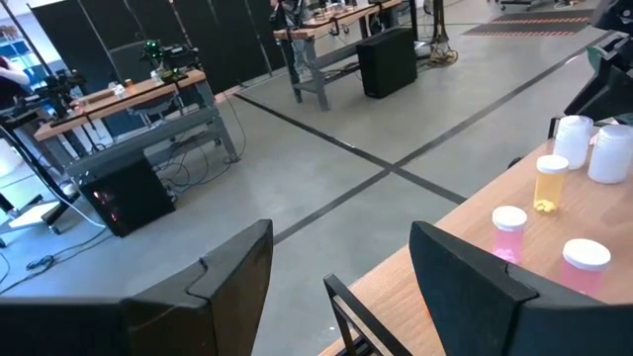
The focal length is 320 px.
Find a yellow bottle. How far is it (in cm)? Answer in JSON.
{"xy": [552, 164], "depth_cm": 32.8}
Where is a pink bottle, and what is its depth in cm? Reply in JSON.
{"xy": [508, 216], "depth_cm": 28.2}
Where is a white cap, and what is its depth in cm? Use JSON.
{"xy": [586, 253], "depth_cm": 23.3}
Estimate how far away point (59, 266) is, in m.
2.270
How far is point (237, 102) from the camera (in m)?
4.655
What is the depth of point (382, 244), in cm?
173.5
